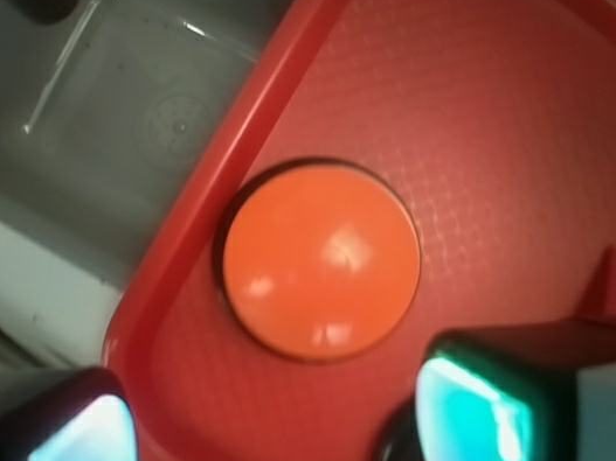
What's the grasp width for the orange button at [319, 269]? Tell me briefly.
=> Somewhere near 0.067m.
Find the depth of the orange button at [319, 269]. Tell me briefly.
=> It's roughly 0.129m from the lens.
